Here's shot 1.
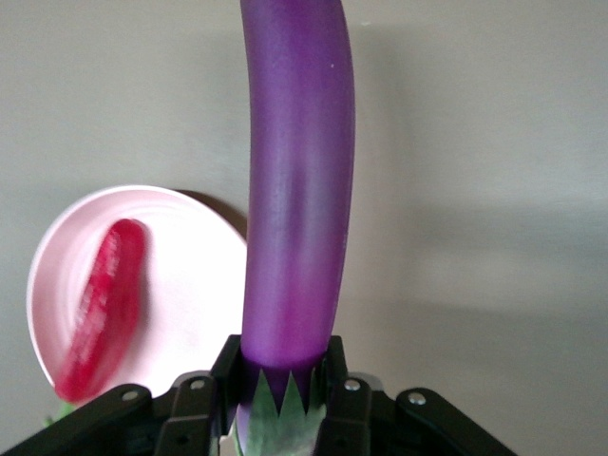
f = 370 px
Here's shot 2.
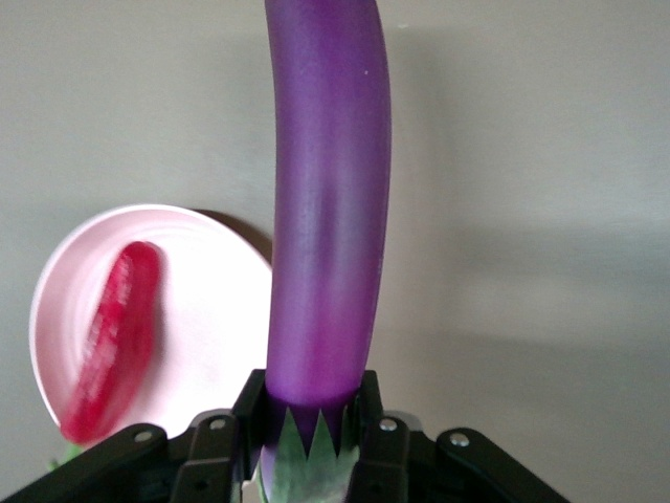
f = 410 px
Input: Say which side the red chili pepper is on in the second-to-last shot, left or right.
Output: Left
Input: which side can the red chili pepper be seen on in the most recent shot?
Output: Left
